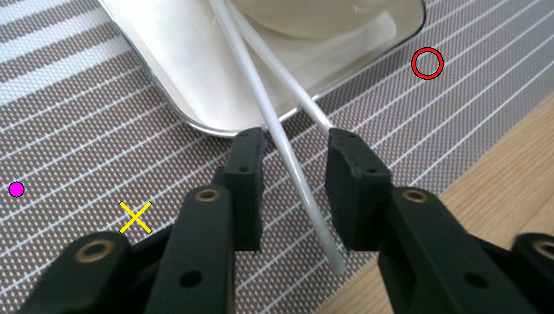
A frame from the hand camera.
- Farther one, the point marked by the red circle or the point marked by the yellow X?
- the point marked by the red circle
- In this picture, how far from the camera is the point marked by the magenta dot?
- around 4.5 inches
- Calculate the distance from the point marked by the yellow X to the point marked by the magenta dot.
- around 2.0 inches
